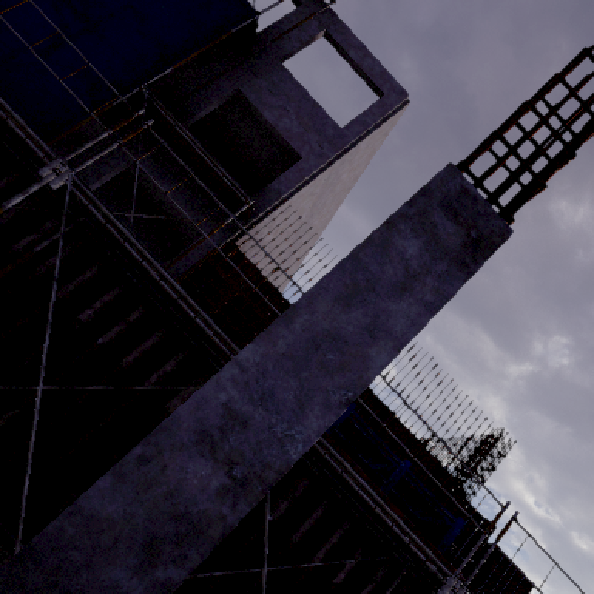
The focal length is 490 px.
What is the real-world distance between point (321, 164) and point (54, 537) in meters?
14.9

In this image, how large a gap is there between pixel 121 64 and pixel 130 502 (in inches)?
531

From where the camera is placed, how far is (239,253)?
14410mm

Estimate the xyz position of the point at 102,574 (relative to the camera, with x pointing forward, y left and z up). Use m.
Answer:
(2.08, 0.86, -1.23)

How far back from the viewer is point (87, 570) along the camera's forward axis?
2078 mm

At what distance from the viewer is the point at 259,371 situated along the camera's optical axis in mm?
2522

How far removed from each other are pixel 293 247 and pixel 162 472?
2201cm

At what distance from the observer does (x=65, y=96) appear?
12653 millimetres

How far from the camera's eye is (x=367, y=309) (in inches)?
109

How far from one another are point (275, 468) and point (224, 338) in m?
4.57

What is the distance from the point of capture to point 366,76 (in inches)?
686

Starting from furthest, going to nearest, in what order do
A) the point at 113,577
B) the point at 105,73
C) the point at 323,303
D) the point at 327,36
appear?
the point at 327,36 > the point at 105,73 > the point at 323,303 > the point at 113,577

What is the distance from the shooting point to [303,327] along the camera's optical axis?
2.65 meters

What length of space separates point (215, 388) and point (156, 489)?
547 millimetres

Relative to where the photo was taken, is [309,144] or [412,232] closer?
[412,232]

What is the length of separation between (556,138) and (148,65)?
1232 cm

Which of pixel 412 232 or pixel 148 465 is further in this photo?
pixel 412 232

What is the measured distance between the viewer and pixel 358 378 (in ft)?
8.64

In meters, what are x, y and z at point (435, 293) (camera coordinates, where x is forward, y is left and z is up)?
(2.90, -0.82, 0.01)

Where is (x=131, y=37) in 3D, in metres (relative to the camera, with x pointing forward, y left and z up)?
(13.59, 4.20, 6.53)

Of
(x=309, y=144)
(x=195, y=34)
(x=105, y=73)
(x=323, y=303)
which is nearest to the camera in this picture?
(x=323, y=303)

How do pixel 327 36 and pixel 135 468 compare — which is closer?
pixel 135 468

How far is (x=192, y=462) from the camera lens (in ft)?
7.58
